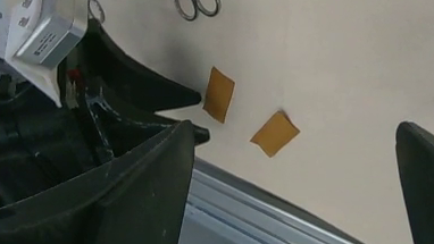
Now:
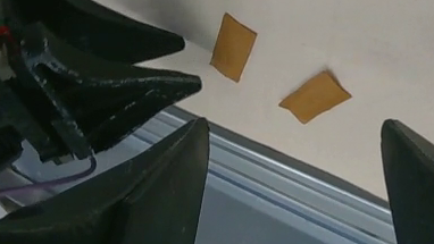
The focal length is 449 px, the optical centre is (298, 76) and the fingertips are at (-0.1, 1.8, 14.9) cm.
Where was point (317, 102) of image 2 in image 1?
[278, 137]
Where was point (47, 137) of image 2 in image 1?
[90, 157]
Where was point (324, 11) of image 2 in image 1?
[276, 64]
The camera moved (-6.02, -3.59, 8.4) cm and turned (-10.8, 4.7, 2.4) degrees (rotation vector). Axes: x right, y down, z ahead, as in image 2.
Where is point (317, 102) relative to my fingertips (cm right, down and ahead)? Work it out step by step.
Same point in image 1: (278, 137)
Lens distortion: small
Without the rotation = (278, 137) rotated by (10.8, -4.7, -2.4) degrees = (242, 54)
Shift in x = 242 - 317 = -75 px
Pixels from centre = 242 - 298 = -56 px
Depth = (focal length × move right - pixels from centre × move ahead) / shift = (449 × (-6.02) - (-56) × 8.4) / (-75) = (-2702.98 - (-470.4)) / (-75) = -2232.58 / (-75) = 29.8 cm
Right of the camera = (x - centre x) × depth / focal length = (317 - 298) × 29.8 / 449 = 1.3 cm
Down from the camera = (y - centre y) × depth / focal length = (102 - 76) × 29.8 / 449 = 1.7 cm
Offset = (right, down, depth) - fingertips = (1.3, 1.7, 29.8) - (-0.1, 1.8, 14.9) = (1.4, -0.1, 14.9) cm
Between the fingers? no
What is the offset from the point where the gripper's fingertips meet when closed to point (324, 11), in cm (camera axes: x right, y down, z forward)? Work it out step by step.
Same point in image 1: (276, 64)
Lens distortion: small
Without the rotation = (276, 64) rotated by (10.8, -4.7, -2.4) degrees = (235, -21)
Shift in x = 235 - 324 = -89 px
Pixels from centre = 235 - 298 = -63 px
Depth = (focal length × move right - pixels from centre × move ahead) / shift = (449 × (-6.02) - (-63) × 8.4) / (-89) = (-2702.98 - (-529.2)) / (-89) = -2173.78 / (-89) = 24.4 cm
Right of the camera = (x - centre x) × depth / focal length = (324 - 298) × 24.4 / 449 = 1.4 cm
Down from the camera = (y - centre y) × depth / focal length = (11 - 76) × 24.4 / 449 = -3.5 cm
Offset = (right, down, depth) - fingertips = (1.4, -3.5, 24.4) - (-0.1, 1.8, 14.9) = (1.5, -5.3, 9.5) cm
Between the fingers? no
